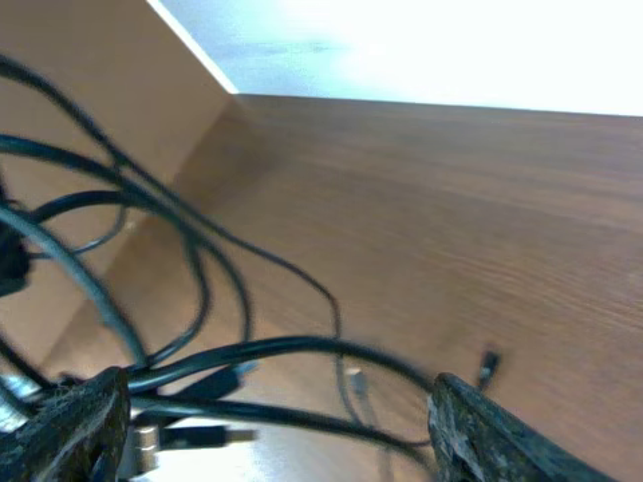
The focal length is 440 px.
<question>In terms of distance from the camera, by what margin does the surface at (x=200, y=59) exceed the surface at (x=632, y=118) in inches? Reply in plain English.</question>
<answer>The surface at (x=200, y=59) sits 18.5 inches further back.</answer>
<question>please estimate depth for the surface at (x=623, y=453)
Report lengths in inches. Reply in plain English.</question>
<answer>15.2 inches.</answer>
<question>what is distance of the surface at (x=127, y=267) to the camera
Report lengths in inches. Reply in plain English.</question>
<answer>About 37.2 inches.</answer>
